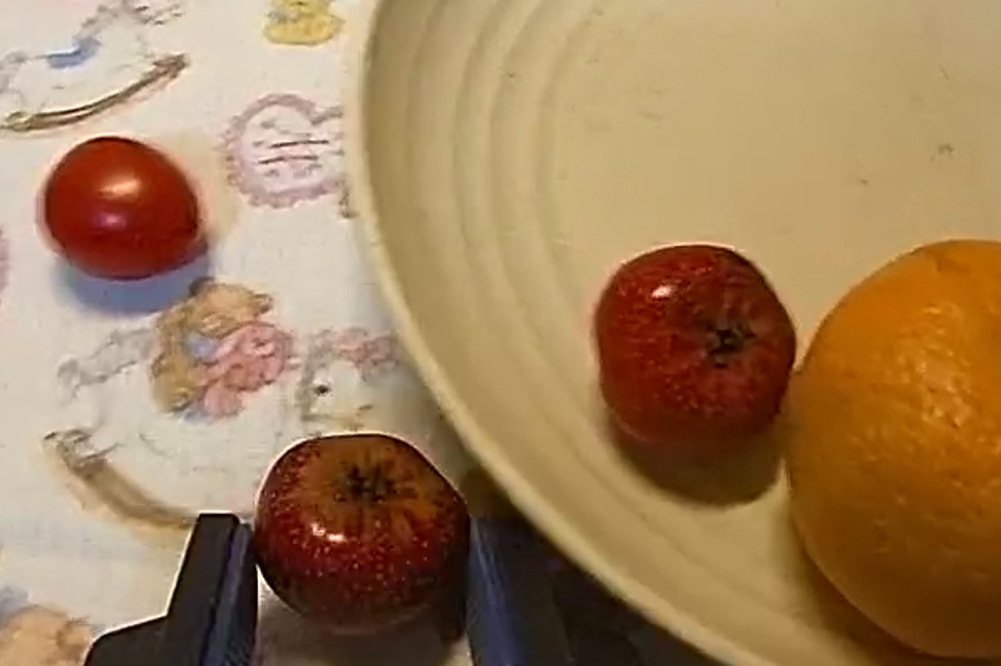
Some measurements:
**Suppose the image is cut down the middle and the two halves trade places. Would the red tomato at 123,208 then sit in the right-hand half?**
Yes

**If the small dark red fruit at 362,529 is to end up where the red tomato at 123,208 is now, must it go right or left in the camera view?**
Left

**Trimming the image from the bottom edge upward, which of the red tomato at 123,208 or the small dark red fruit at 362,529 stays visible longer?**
The red tomato

